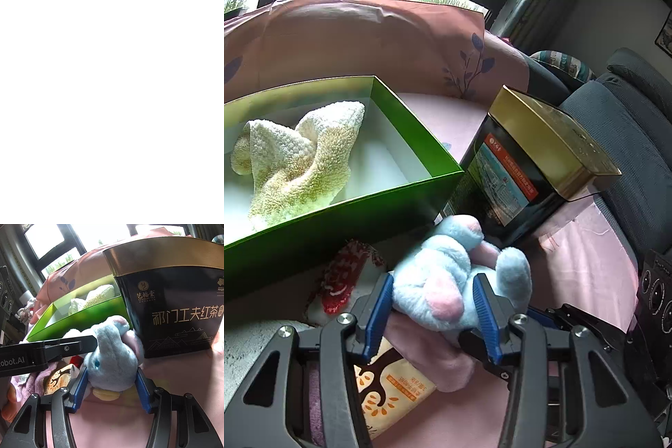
The green box @ (316, 233) or the cream towel @ (299, 161): which one is farther away from the camera? The cream towel
The surface at (581, 287) closer than the surface at (435, 233)? (yes/no) No
Which is further off, the surface at (554, 213) or the surface at (505, 375)? The surface at (554, 213)
whats closer to the camera the surface at (594, 258) or the orange snack packet @ (388, 388) The orange snack packet @ (388, 388)
